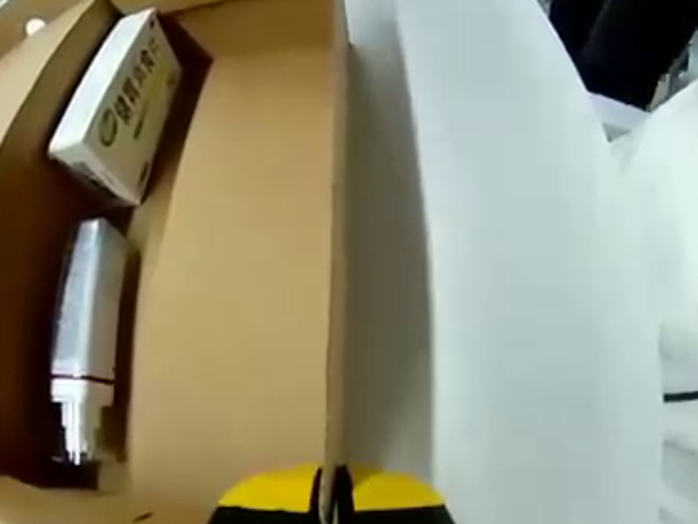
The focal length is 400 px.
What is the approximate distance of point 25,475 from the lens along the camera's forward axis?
0.121m

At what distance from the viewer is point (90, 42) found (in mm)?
178

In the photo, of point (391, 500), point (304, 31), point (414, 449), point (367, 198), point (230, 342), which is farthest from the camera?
point (304, 31)

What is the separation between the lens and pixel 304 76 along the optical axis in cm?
23.0

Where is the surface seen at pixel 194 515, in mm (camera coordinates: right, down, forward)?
(-64, 107, 136)

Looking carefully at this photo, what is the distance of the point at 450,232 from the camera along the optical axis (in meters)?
0.191

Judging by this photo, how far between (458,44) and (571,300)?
187mm

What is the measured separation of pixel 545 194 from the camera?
7.70 inches

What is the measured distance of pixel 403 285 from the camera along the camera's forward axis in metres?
0.182

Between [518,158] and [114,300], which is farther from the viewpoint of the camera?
[518,158]

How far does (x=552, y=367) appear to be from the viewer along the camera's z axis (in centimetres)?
16.2

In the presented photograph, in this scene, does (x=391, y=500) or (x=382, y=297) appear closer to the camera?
(x=391, y=500)

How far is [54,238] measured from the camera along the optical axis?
163 millimetres

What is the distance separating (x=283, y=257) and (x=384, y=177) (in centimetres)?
6.7

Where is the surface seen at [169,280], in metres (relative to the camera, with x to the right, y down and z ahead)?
(-0.090, 0.008, 0.189)

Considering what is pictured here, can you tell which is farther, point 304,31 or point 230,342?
point 304,31

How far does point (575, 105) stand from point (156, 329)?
28.3cm

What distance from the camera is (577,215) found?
190 mm

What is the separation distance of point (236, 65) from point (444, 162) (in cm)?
15.5

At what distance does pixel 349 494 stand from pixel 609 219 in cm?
19.5

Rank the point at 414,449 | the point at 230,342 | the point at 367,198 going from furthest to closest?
the point at 367,198, the point at 230,342, the point at 414,449

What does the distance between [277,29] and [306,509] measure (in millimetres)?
261

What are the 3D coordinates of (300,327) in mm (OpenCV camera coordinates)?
(-21, 29, 176)
